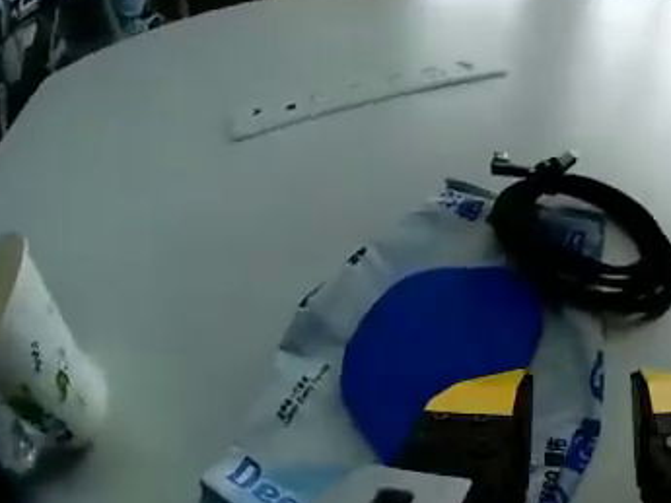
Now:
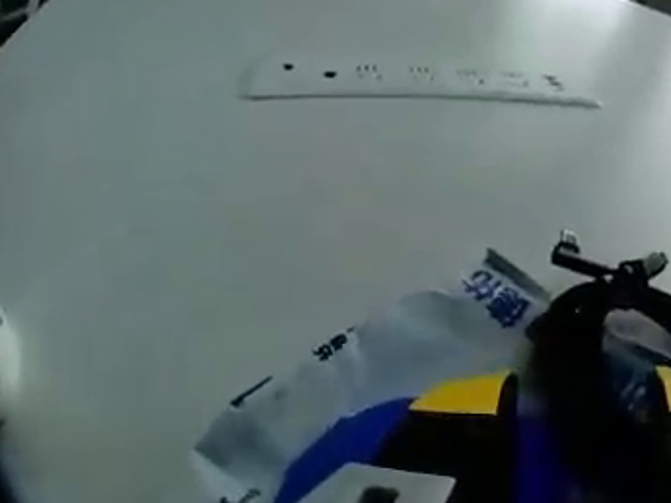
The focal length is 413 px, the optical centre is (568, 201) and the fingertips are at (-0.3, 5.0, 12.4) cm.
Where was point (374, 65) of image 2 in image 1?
[320, 91]
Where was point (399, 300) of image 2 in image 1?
[395, 220]
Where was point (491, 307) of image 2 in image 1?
[458, 211]
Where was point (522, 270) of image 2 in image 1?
[473, 184]
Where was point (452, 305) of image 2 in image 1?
[431, 216]
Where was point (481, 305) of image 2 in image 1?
[451, 211]
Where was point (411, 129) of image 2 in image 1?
[365, 126]
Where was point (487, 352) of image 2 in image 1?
[463, 238]
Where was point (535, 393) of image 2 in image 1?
[502, 256]
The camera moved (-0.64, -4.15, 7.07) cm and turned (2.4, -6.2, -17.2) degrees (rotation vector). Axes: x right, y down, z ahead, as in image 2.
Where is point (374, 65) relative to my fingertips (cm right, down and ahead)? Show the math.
Match in image 1: (320, 91)
Lens distortion: too large to triangulate
Depth ≈ 27.7 cm
Right of the camera ≈ -14.8 cm
Down from the camera ≈ -10.4 cm
Offset = (right, down, depth) - fingertips = (-14.8, -10.4, 27.7) - (-0.3, 5.0, 12.4) = (-14.5, -15.4, 15.3) cm
Between the fingers? no
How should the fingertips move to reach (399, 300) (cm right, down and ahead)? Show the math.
Match in image 1: (395, 220)
Lens distortion: too large to triangulate
Depth ≈ 14.1 cm
Right of the camera ≈ -6.3 cm
Down from the camera ≈ 3.7 cm
Offset = (right, down, depth) - fingertips = (-6.3, 3.7, 14.1) - (-0.3, 5.0, 12.4) = (-6.0, -1.3, 1.7) cm
Between the fingers? no
